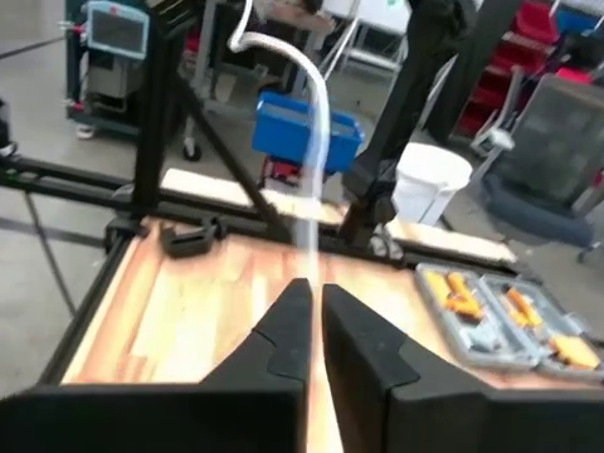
Which of the surface at x=571, y=38 and the surface at x=563, y=398 is at the greater distance from the camera?
1: the surface at x=571, y=38
2: the surface at x=563, y=398
1

Which of the surface at x=515, y=98 and the surface at x=58, y=230 is at the greater distance from the camera?
1: the surface at x=58, y=230
2: the surface at x=515, y=98
2

Which of the surface at x=305, y=296 and the surface at x=267, y=88 is at the greater distance from the camera?
1: the surface at x=305, y=296
2: the surface at x=267, y=88
2

How far away from the viewer does the surface at x=590, y=325 sit?
1: 3.8 feet
2: 7.5 feet
2

Let me check the distance from the surface at x=571, y=38 to the surface at x=305, y=296.
1: 15.7 feet
2: 23.3 feet
1

Measure the surface at x=515, y=98 to the surface at x=590, y=325, straight line.
1: 6.1 feet
2: 10.3 feet
3: 3.6 feet
4: 17.3 feet
1

